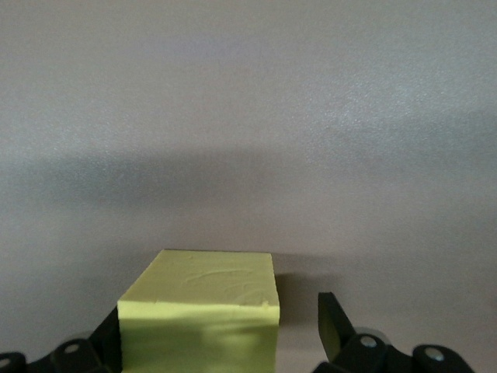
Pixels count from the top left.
[request] How far do I need to slide sideways to line up with the yellow block at (200, 311) in meters? Answer in a sentence.
[reply] Measured sideways from the fingers, the position of the yellow block at (200, 311) is 0.008 meters left.
